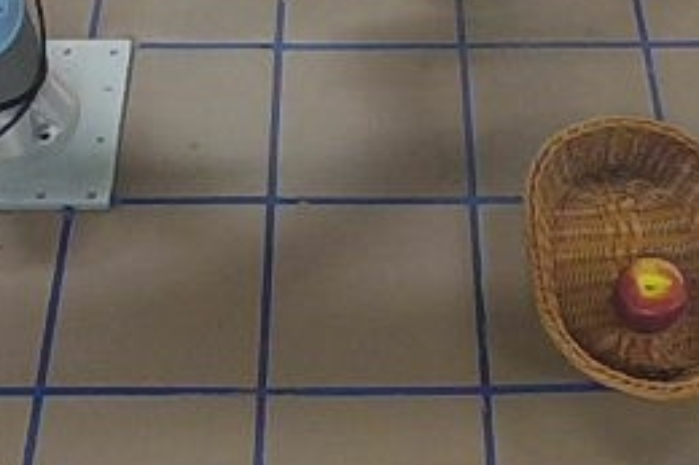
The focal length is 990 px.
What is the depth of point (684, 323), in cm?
107.7
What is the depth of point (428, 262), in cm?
114.3
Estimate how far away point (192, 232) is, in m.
1.160
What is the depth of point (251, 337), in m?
1.091
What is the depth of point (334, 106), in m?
1.249
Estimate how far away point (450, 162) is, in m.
1.207
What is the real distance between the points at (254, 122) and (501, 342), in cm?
41.4
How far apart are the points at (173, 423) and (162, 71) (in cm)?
47.7
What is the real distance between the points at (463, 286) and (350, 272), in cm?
12.9
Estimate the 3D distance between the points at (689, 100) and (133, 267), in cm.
71.6
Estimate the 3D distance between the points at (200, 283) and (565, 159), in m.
0.446
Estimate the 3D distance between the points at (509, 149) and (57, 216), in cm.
54.9
